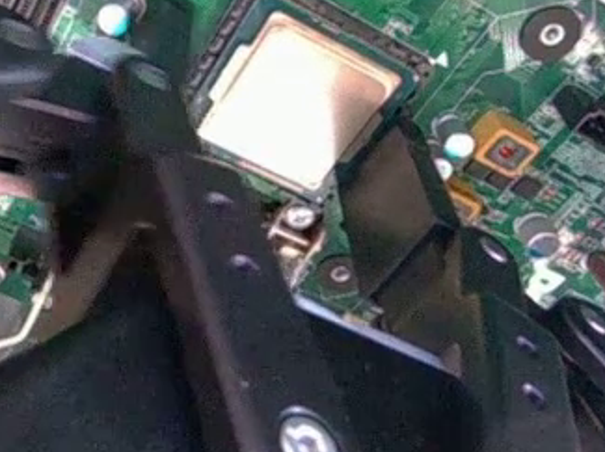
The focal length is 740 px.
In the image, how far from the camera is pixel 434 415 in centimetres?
9.0

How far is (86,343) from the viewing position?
70 millimetres

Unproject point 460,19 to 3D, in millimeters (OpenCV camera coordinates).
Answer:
(32, -42, 149)

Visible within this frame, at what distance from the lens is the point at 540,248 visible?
0.182 meters

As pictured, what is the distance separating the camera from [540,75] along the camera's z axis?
159 millimetres

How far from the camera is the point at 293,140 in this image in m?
0.156

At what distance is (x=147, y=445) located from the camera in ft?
0.215

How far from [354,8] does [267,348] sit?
0.300ft

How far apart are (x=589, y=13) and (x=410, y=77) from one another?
0.037m

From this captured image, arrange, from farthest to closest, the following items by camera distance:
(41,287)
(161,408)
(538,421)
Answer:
(41,287)
(538,421)
(161,408)

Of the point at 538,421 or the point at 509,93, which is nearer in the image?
the point at 538,421

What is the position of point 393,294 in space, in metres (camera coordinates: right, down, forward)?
(0.015, 0.011, 0.130)

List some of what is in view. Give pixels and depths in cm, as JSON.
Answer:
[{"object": "cpu", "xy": [295, 97], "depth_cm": 14.9}]

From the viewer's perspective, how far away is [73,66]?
0.102 metres

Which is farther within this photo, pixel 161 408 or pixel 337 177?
pixel 337 177

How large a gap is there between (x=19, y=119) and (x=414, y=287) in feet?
0.225

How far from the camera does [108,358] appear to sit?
0.070m

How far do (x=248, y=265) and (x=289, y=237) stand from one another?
3.72 inches
